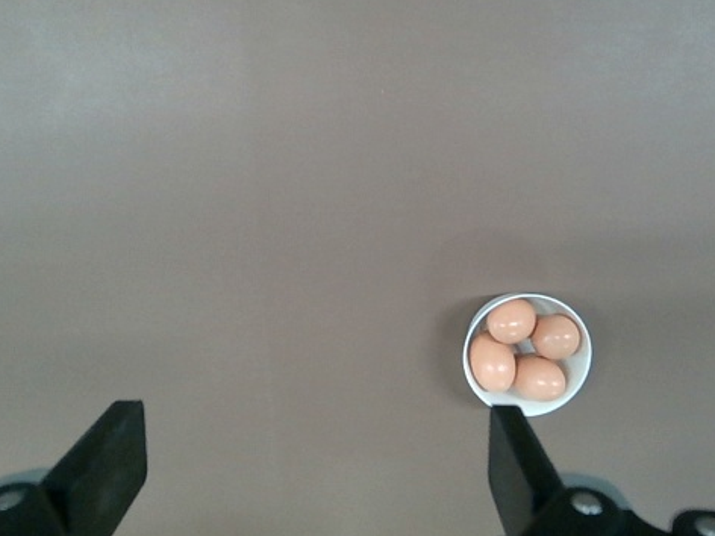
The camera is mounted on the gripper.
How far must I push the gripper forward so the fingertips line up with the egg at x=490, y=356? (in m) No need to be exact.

0.36m

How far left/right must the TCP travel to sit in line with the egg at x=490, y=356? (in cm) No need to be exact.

Right 13cm

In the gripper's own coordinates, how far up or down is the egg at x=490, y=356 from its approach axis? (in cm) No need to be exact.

Down 12cm

